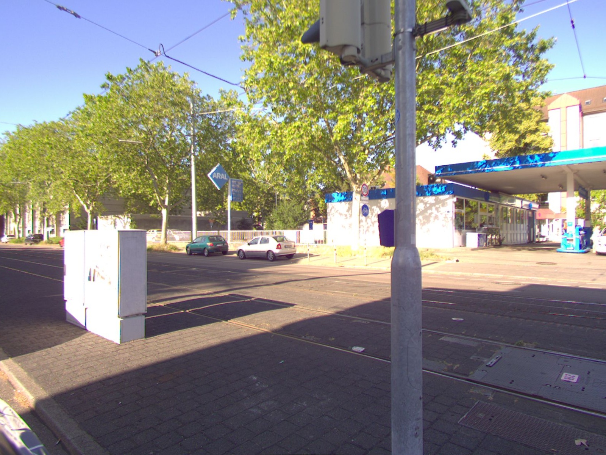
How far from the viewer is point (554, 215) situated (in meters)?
47.6

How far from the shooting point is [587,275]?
489 inches

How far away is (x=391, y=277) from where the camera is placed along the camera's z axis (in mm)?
12097

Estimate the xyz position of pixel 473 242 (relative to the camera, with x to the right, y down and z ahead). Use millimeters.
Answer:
(10632, 923, 23444)

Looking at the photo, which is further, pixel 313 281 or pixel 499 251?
pixel 499 251

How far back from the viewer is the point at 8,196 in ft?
191

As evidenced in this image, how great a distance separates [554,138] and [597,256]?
38.9 meters

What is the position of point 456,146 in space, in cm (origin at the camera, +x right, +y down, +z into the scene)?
(834, -428, 2038)

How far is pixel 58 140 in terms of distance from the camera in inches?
1681

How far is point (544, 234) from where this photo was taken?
49.5 meters

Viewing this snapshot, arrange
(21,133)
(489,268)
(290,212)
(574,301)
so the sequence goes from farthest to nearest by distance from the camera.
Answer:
(21,133) > (290,212) > (489,268) > (574,301)

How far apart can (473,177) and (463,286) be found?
53.0ft

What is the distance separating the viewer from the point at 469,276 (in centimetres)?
1343

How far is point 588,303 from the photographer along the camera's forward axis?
6.91m

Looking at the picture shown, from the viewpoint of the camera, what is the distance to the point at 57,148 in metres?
37.7

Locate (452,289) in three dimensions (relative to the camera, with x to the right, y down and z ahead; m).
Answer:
(3.58, 1.44, 9.02)

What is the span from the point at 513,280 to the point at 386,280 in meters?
3.99

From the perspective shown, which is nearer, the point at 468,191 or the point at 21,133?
the point at 468,191

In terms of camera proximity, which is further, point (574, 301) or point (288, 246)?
point (288, 246)

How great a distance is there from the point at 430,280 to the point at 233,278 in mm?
5944

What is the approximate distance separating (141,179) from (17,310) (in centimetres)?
2948

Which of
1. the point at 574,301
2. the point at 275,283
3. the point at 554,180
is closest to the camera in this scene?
the point at 574,301

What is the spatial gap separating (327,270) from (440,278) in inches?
183
